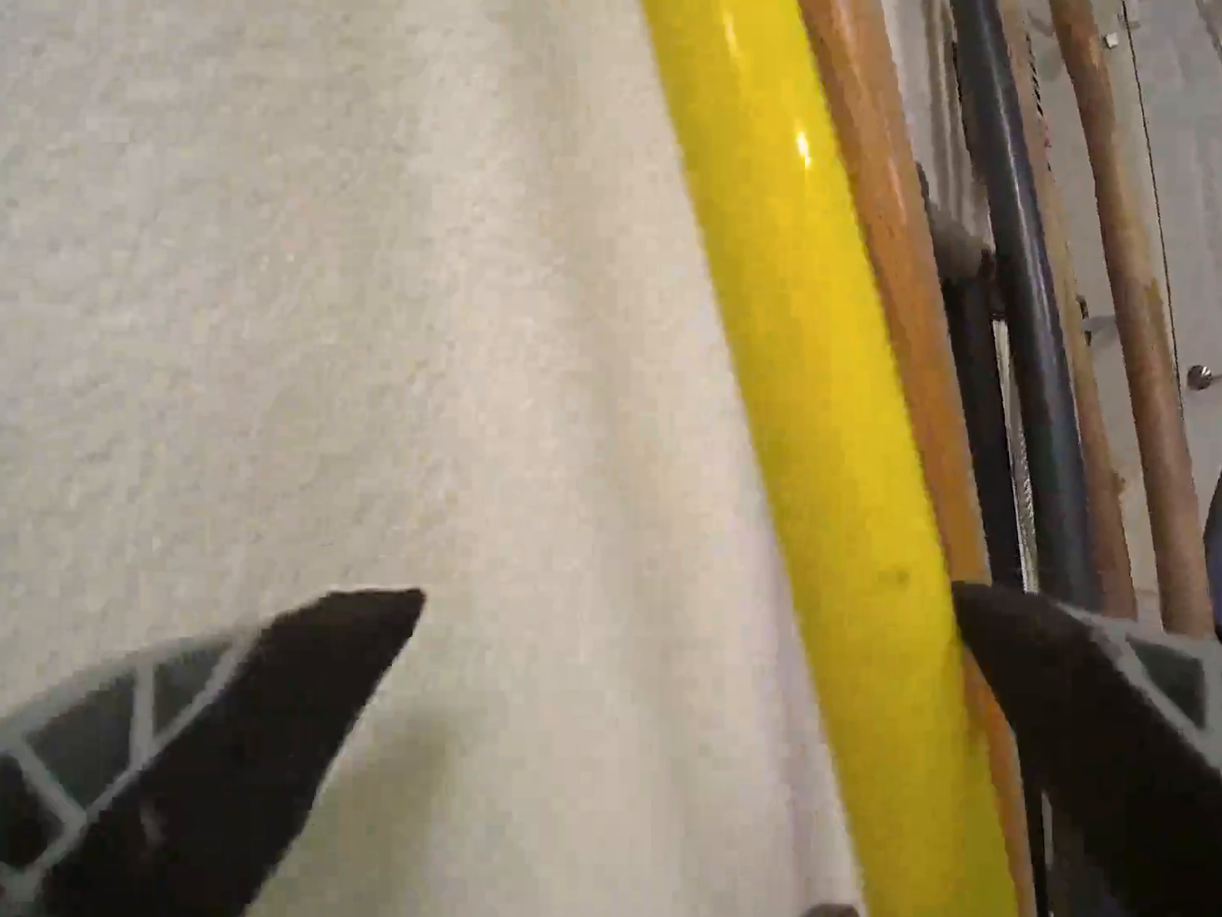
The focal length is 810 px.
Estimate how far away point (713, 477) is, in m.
0.27
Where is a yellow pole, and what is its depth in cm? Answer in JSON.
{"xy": [732, 50], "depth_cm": 10.6}
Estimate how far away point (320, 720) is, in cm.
8.8
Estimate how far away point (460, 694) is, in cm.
17.3
